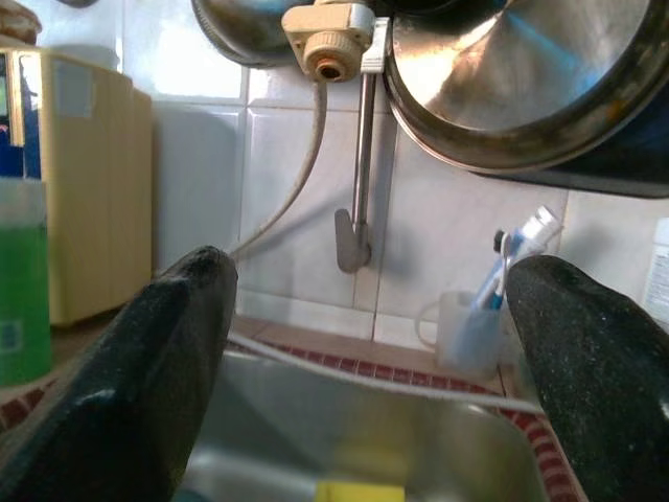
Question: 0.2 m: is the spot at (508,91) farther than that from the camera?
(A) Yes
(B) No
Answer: A

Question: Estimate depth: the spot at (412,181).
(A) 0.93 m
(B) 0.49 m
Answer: B

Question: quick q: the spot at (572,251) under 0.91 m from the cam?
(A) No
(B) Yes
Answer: B

